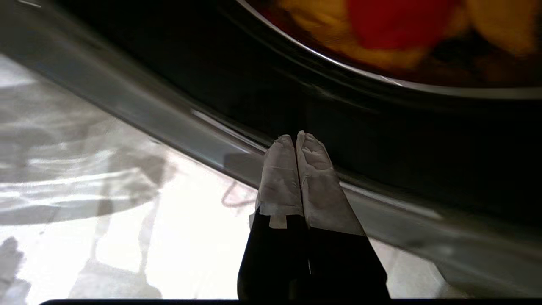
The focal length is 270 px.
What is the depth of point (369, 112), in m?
0.238
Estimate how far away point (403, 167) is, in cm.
21.8
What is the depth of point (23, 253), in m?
0.535
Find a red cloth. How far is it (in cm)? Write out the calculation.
Position in the image: (394, 23)
Edge pixels: (352, 24), (446, 24)
Span in the image = 446 − 352 = 94 px
Actual span ≈ 9.2 cm
Distance from the camera = focal length × actual span ÷ span in the image = 270 × 9.2 ÷ 94 = 26.4 cm
